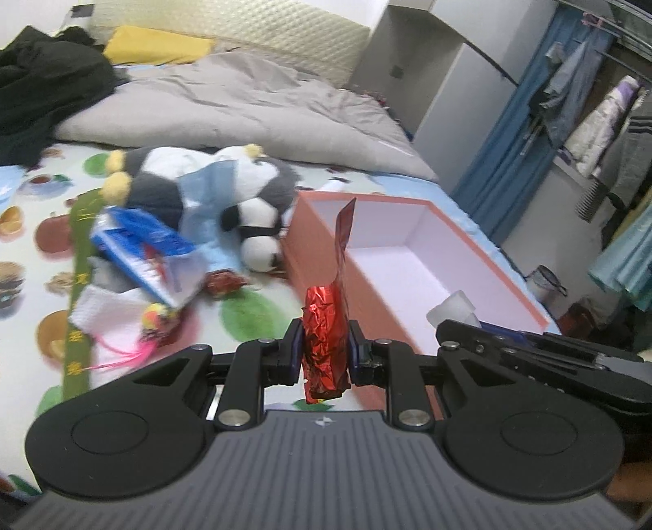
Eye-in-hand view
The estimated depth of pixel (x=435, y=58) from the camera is 1725 millimeters.
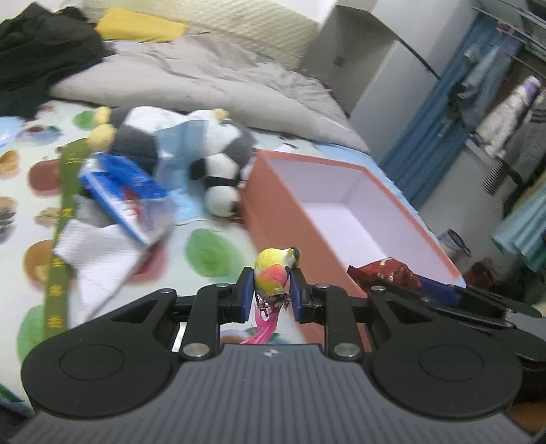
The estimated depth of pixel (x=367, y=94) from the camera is 1832 millimeters.
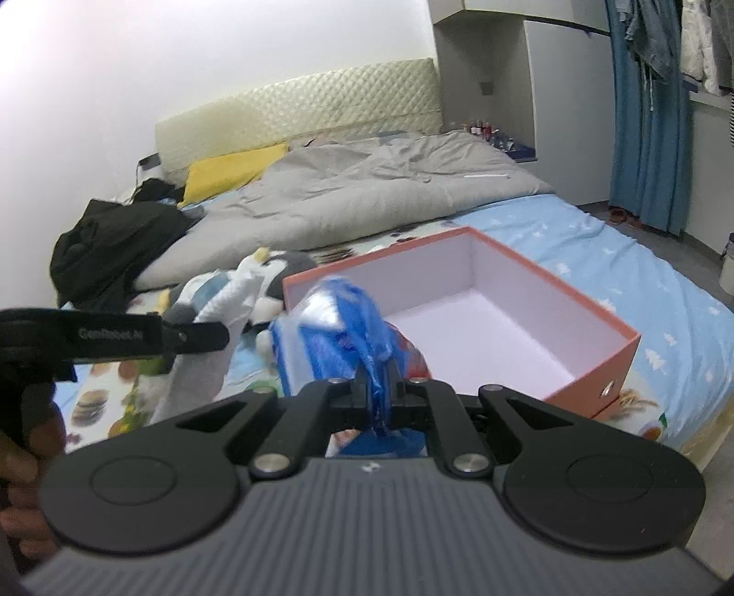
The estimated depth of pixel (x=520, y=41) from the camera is 1447 millimeters.
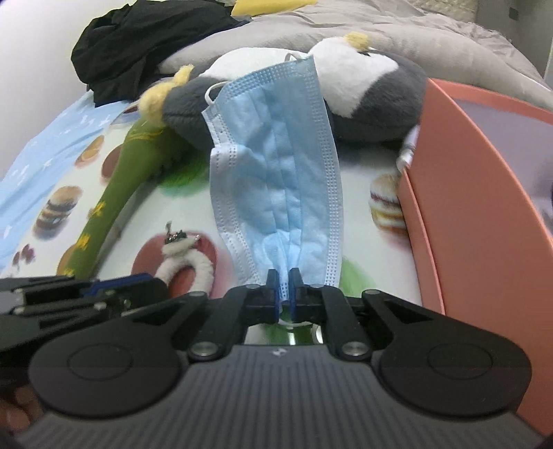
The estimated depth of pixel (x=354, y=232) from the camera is 213 millimeters.
